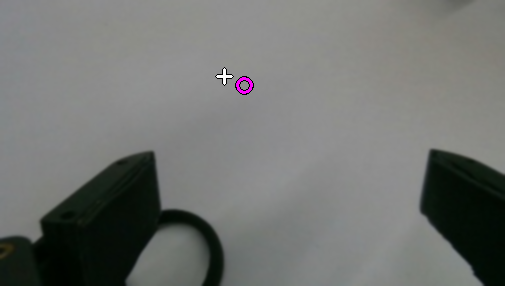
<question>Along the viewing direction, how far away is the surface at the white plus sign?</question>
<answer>roughly 196mm</answer>
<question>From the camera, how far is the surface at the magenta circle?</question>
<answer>roughly 192mm</answer>
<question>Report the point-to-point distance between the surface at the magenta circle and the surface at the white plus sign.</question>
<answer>roughly 16mm</answer>
